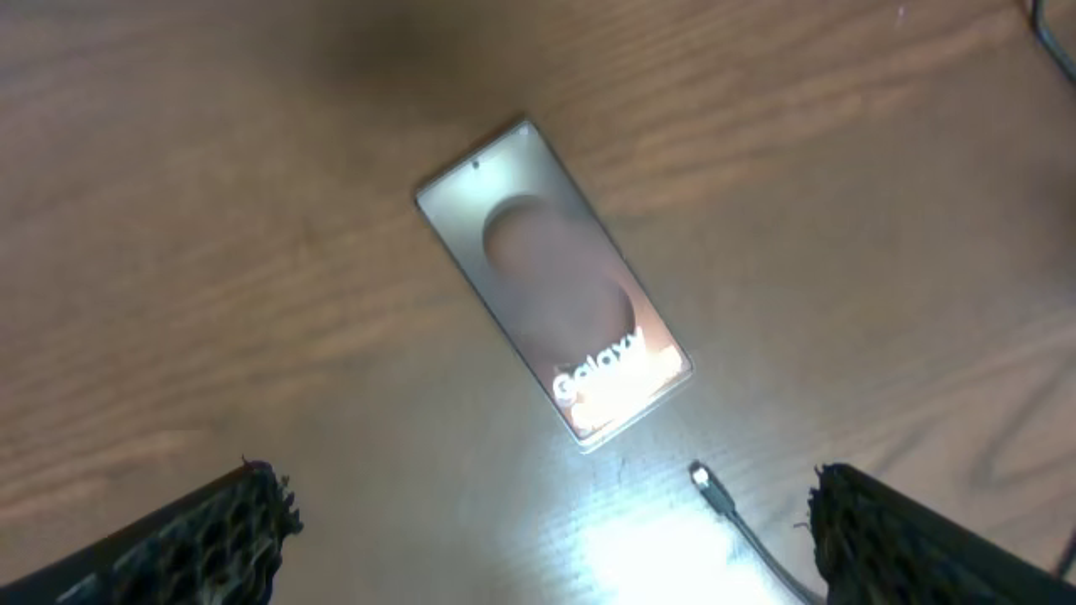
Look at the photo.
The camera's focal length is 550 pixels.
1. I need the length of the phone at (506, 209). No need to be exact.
0.17 meters.
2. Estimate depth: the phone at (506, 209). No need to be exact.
0.29 meters.
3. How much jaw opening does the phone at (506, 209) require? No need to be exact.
0.08 meters.
